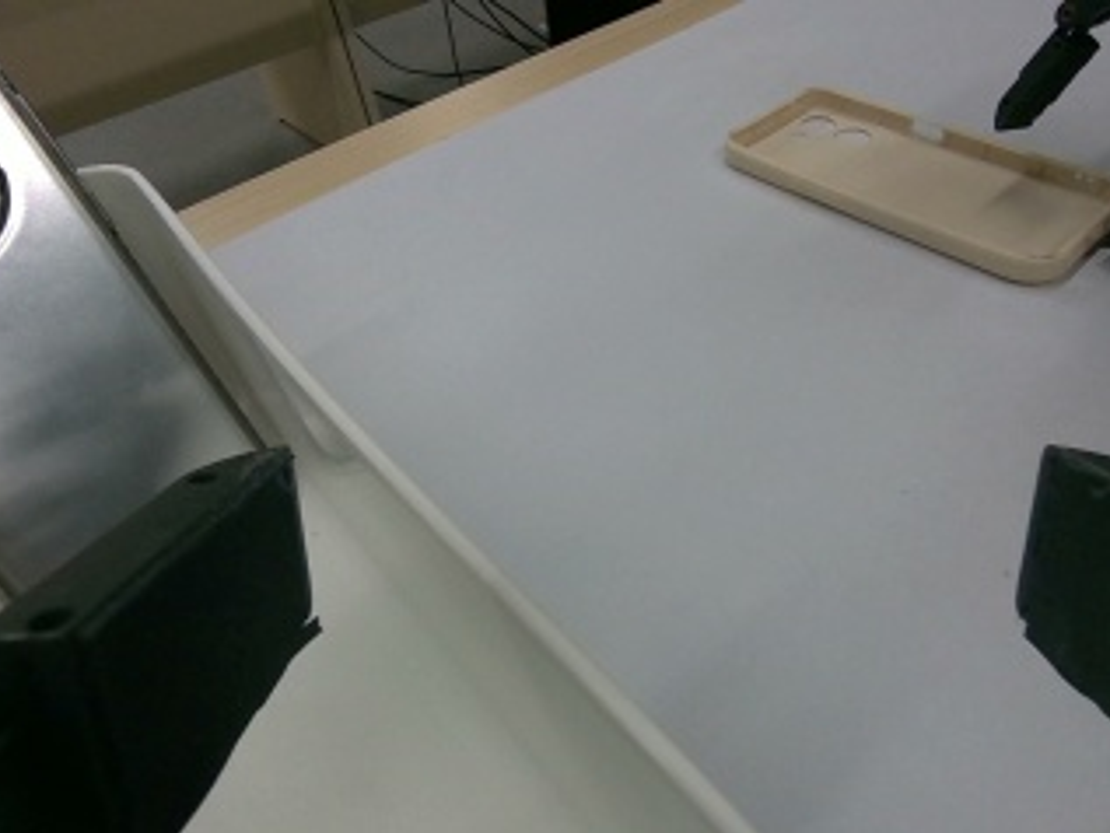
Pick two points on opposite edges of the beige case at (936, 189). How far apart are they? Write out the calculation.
Physical span ≈ 17.5 cm
Edges: (739, 130), (1098, 239)
Apparent span = sqrt((1098 - 739)^2 + (239 - 130)^2) = 375 px
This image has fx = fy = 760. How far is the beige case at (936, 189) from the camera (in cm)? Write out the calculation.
Distance from the camera = focal length * physical span / apparent span = 760 * 17.5 / 375 = 35.5 cm
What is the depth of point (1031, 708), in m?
0.19
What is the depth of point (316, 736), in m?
0.20
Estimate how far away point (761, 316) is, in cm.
30.5
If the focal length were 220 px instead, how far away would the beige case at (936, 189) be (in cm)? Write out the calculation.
Distance from the camera = focal length * physical span / apparent span = 220 * 17.5 / 375 = 10.3 cm
